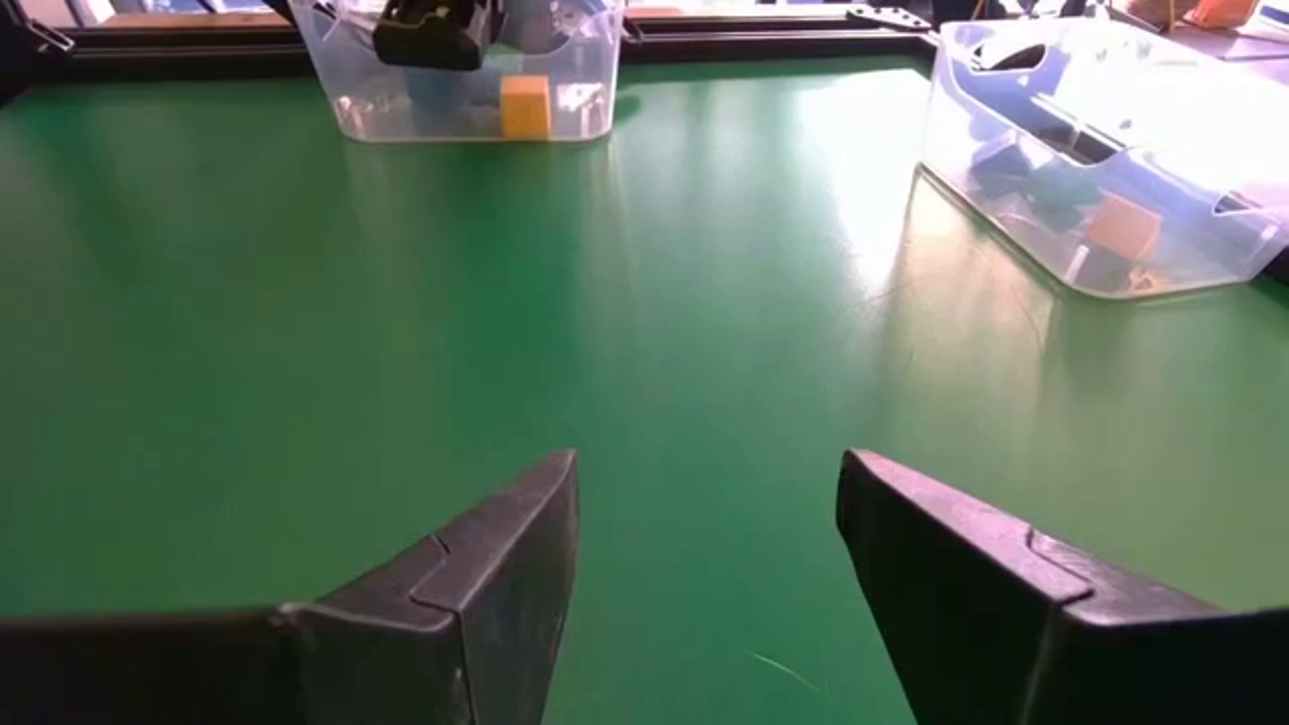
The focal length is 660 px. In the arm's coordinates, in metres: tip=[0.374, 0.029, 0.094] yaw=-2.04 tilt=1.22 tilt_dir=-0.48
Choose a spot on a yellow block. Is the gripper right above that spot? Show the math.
Yellow block: at (526, 89)
Where the gripper would land: below the picture
Offset right in the picture ≈ -0.096 m
Offset up in the picture ≈ 0.370 m
Picture right, in the arm's axes = (cos(yaw), sin(yaw)) = (cos(-2.04), sin(-2.04)) = (-0.452, -0.892)
Picture up, in the arm's axes = (-sin(yaw), cos(yaw)) = (0.892, -0.452)
Move = offset right · picture right + offset up · picture up = -0.096 · (-0.452, -0.892) + 0.370 · (0.892, -0.452) = (0.373, -0.082) m
Goal = tip + move = (0.374, 0.029) + (0.373, -0.082) = (0.747, -0.053) m
Length of the move = √(0.373² + (-0.082)²) = 0.382 m
Lined up (within 0.02 m)? 0.382 ≥ 0.02, so no
